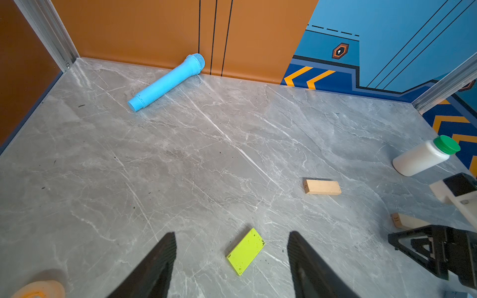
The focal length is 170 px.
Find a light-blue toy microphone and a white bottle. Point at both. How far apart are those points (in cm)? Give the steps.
Light-blue toy microphone: pixel (191, 67), depth ≈ 44.4 cm
White bottle: pixel (431, 152), depth ≈ 37.0 cm
Gap in the image plane ≈ 58.8 cm
Depth gap = 44.4 - 37.0 = 7.4 cm
Total distance = √(gap in the image plane² + depth gap²) = √(58.8² + 7.4²) = 59.3 cm
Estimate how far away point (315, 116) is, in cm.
48.9
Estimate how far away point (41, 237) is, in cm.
23.5
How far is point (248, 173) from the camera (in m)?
0.349
